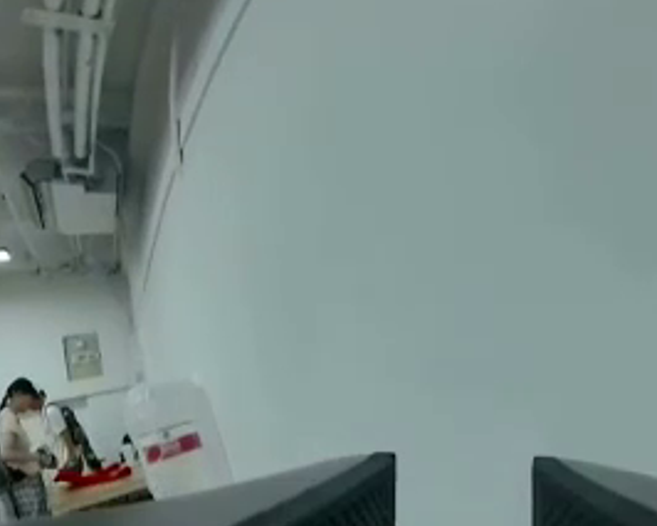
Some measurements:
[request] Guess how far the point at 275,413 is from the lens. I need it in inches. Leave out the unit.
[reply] 30.2
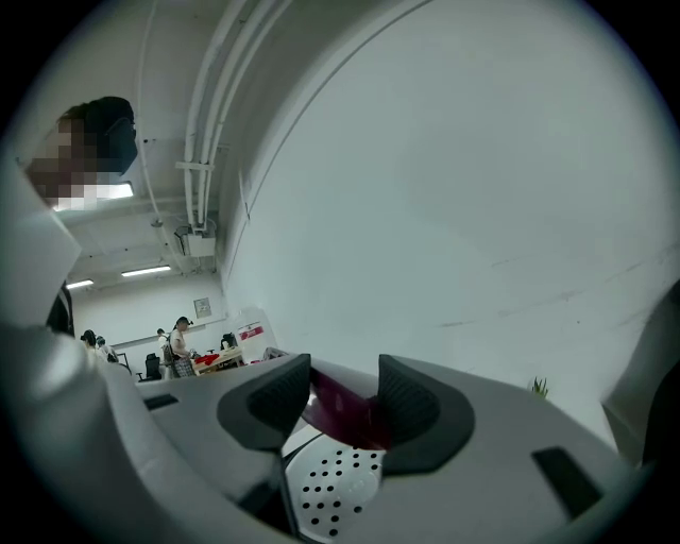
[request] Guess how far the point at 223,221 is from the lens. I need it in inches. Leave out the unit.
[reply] 92.4
